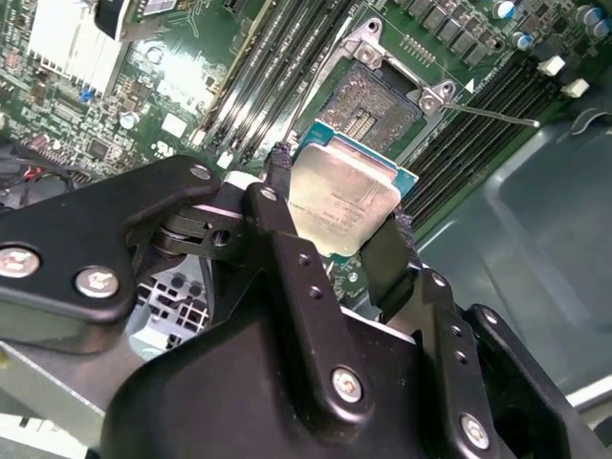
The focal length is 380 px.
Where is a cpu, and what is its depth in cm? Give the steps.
Pixel: (346, 204)
Endpoints: (291, 168), (383, 223)
Apparent size = sqrt((383 - 291)**2 + (223 - 168)**2) = 107 px
Physical size ~ 4.2 cm
Distance = focal length * physical size / apparent size = 380 * 4.2 / 107 = 14.9 cm
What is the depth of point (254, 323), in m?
0.07
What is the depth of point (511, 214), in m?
0.22
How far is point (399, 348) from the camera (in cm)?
8.7
